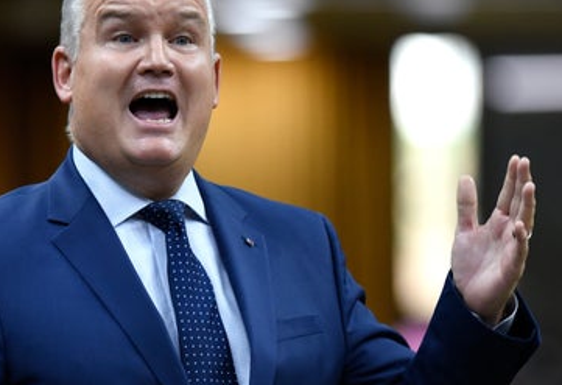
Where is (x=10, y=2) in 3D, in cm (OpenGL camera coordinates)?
(-155, 109, -2401)

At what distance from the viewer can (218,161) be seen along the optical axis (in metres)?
28.9

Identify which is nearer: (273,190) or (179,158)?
(179,158)

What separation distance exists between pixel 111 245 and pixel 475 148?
92.2 ft

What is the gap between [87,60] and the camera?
5.56 meters

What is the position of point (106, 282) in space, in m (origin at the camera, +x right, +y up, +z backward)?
(-0.23, -0.12, -5.44)

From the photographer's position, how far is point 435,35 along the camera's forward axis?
2855cm

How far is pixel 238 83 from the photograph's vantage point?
95.2 ft

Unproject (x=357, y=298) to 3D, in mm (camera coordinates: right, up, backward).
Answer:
(109, -151, -5999)

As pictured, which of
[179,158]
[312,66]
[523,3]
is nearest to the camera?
[179,158]

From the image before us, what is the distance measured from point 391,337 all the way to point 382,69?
23.6 m

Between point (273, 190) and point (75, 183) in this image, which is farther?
point (273, 190)

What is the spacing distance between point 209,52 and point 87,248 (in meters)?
0.33

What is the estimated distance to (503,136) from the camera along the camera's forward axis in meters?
37.4

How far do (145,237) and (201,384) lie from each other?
308mm

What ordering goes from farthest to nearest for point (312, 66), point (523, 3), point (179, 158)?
point (312, 66) > point (523, 3) > point (179, 158)

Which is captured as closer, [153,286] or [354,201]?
[153,286]

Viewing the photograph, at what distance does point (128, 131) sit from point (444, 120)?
25585 millimetres

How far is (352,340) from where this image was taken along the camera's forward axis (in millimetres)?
5834

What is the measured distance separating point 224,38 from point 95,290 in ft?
71.4

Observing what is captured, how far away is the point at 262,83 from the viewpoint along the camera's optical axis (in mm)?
29161

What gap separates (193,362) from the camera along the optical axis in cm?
544

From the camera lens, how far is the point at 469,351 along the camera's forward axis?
17.7ft
